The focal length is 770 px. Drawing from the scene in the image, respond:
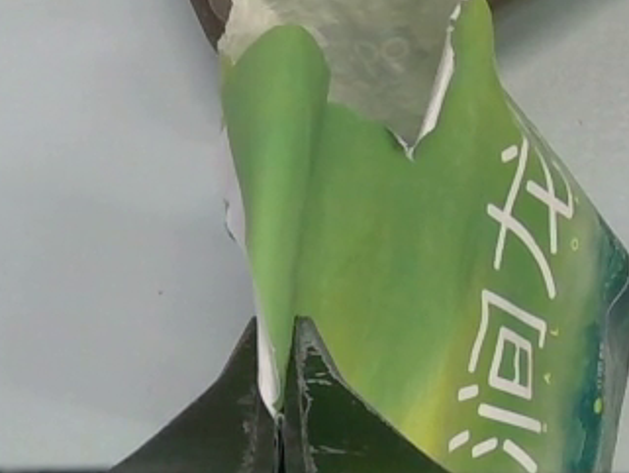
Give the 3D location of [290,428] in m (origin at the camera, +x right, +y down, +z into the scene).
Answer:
(-0.003, 0.023, 0.090)

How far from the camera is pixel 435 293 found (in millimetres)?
178

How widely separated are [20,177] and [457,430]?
0.41m

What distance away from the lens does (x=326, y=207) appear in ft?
0.49

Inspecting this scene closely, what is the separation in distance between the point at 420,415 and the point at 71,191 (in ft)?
1.25

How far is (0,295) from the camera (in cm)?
50.7

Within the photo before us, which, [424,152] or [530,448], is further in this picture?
[530,448]

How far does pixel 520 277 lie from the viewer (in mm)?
211

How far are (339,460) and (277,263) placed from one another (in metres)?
0.05

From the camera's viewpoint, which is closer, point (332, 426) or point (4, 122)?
point (332, 426)

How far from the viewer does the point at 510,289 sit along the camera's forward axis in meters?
0.21

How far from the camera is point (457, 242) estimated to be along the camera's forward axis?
0.19m

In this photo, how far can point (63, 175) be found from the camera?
1.644ft

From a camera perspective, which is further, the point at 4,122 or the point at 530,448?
the point at 4,122

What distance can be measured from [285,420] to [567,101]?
1.099 ft

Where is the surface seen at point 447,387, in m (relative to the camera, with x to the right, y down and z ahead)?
(0.031, 0.035, 0.179)

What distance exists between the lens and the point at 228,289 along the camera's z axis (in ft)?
1.46

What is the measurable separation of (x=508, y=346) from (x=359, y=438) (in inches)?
4.96

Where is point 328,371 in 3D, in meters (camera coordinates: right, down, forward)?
(0.002, 0.019, 0.111)

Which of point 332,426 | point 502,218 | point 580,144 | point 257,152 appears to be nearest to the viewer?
point 332,426

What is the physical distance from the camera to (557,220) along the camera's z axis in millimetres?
230

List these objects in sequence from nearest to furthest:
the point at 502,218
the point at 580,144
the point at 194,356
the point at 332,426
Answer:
the point at 332,426 < the point at 502,218 < the point at 580,144 < the point at 194,356

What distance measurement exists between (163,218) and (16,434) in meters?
0.17
